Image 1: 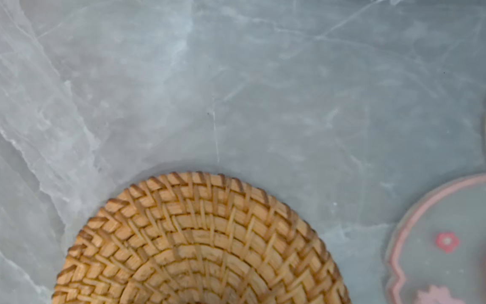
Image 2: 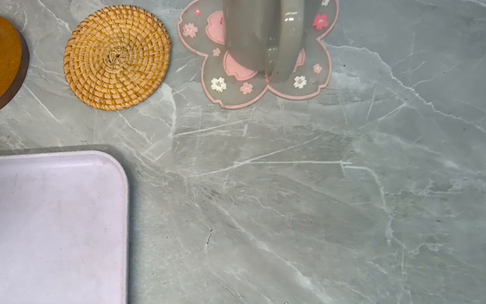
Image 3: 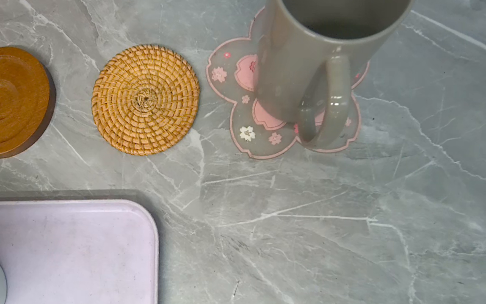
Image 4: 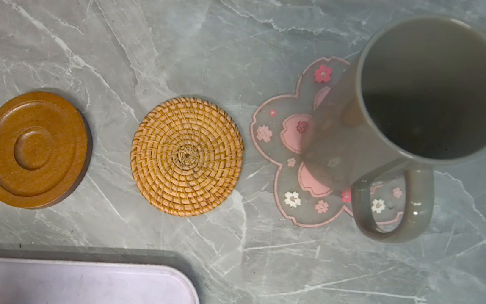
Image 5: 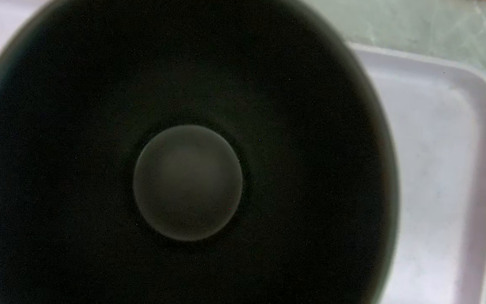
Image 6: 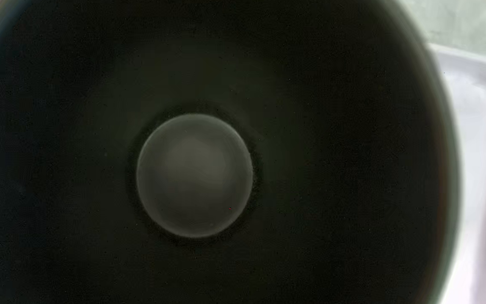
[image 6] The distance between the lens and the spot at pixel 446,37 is 17.8 centimeters.
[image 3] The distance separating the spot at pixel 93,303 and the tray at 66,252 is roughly 5.0 centimeters.
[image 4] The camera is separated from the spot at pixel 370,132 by 16.6 centimeters.
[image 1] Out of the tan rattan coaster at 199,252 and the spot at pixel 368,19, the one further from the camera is the spot at pixel 368,19.
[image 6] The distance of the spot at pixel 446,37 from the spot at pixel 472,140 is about 5.4 centimeters.
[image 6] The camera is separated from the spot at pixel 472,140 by 17.5 centimeters.
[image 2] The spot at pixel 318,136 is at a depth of 26.8 centimeters.
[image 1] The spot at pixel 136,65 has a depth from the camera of 11.8 centimeters.
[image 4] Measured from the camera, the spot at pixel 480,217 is 28.0 centimeters away.
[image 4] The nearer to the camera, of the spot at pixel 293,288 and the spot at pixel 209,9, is the spot at pixel 293,288.
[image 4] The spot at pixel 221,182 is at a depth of 26.2 centimeters.
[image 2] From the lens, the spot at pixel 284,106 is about 27.5 centimeters away.
